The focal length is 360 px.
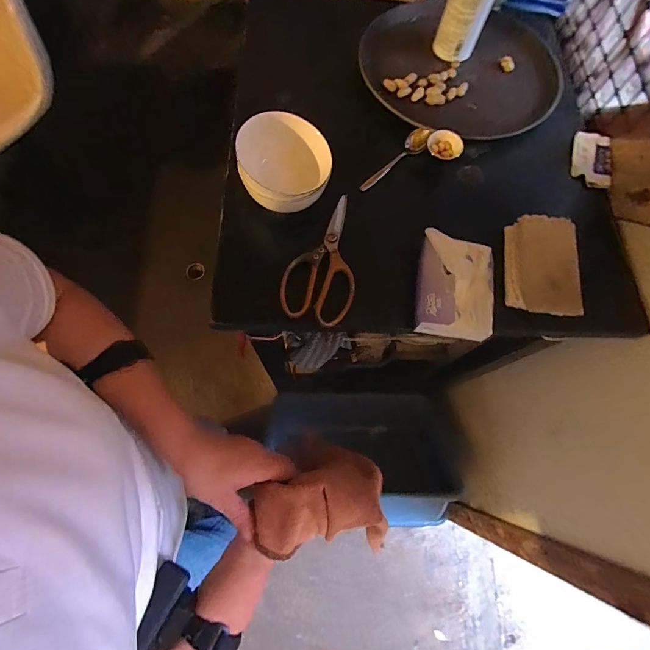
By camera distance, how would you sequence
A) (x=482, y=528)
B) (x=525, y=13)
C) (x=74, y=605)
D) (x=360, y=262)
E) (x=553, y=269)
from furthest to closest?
(x=482, y=528) > (x=525, y=13) > (x=360, y=262) > (x=553, y=269) > (x=74, y=605)

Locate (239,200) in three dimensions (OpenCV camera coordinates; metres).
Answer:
(-0.125, -0.182, 0.512)

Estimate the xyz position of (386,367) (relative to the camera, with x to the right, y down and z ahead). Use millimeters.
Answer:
(206, 140, 1211)

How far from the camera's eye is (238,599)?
13.77 inches

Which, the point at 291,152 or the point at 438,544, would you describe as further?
the point at 438,544

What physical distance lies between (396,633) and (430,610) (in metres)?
0.135

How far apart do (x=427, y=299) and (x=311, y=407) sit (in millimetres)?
866

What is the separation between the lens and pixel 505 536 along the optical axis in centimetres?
87.5

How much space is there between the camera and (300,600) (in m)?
1.229

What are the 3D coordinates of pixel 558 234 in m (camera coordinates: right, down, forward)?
(0.314, -0.123, 0.480)

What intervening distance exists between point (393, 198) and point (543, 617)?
168.8cm

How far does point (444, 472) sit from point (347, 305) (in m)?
0.878

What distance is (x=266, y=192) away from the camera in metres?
0.462

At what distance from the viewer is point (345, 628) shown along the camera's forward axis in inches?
48.14

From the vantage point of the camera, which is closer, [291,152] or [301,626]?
[291,152]

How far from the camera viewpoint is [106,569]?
0.726 feet

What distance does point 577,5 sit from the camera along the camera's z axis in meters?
0.698

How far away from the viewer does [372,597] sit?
49.42 inches

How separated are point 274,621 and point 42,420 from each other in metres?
1.339

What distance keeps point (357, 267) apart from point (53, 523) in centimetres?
55.2

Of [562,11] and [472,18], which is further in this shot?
[562,11]

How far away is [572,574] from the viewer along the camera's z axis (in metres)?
0.661

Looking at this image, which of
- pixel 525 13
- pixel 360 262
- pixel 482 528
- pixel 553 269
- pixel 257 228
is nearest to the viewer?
pixel 553 269
